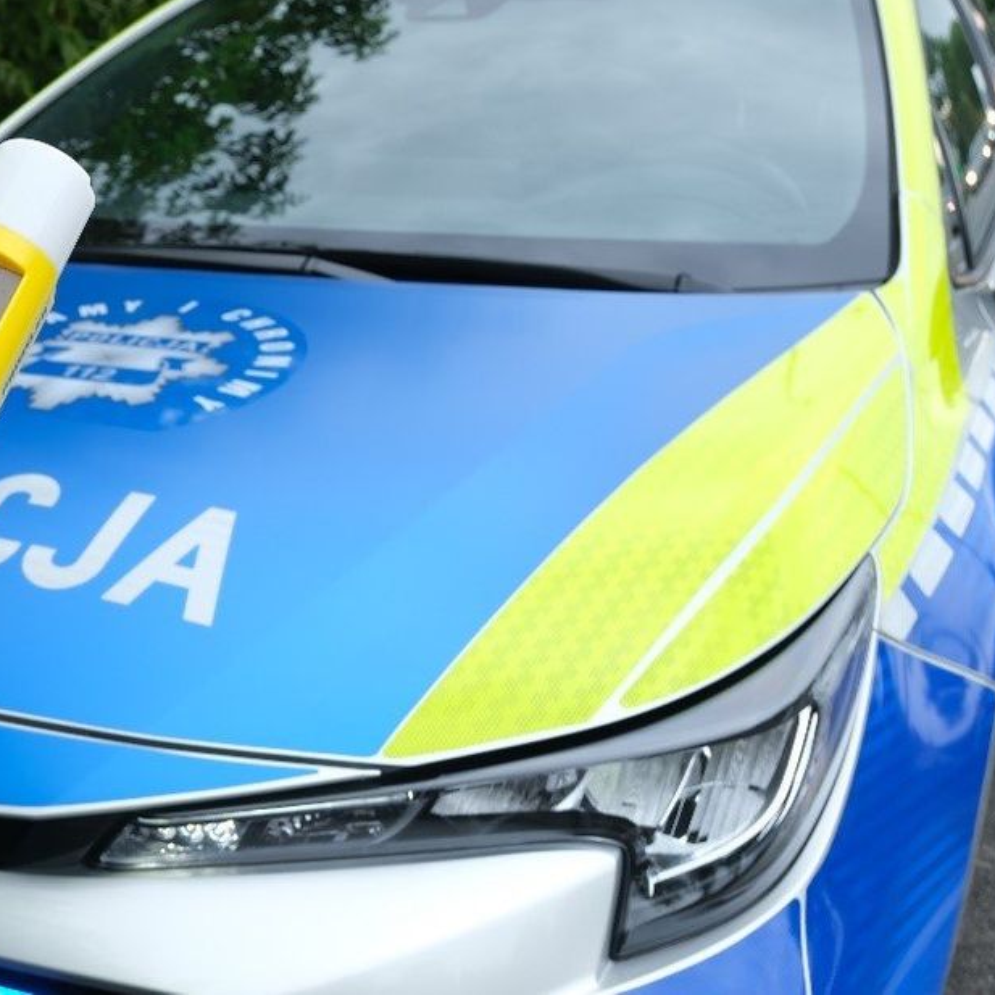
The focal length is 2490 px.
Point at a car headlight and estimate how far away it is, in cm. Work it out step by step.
Pixel: (603, 787)
Edge pixels: (100, 865), (845, 749)
Size in the image = sqrt((845 - 100)**2 + (865 - 749)**2) = 754 px
True size ~ 70.9 cm
Depth = focal length * true size / size in the image = 2490 * 70.9 / 754 = 234.1 cm
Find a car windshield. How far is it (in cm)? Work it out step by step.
Pixel: (507, 121)
Edge pixels: (29, 121), (882, 121)
Size in the image = 882 - 29 = 853 px
True size ~ 115.7 cm
Depth = focal length * true size / size in the image = 2490 * 115.7 / 853 = 337.7 cm
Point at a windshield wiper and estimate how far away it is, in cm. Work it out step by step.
Pixel: (384, 265)
Edge pixels: (81, 249), (726, 287)
Size in the image = sqrt((726 - 81)**2 + (287 - 249)**2) = 646 px
True size ~ 80.8 cm
Depth = focal length * true size / size in the image = 2490 * 80.8 / 646 = 311.4 cm
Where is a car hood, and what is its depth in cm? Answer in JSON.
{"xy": [383, 518], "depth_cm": 256.7}
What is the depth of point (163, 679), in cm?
239.5
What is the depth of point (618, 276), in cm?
301.6
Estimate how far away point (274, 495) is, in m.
2.608
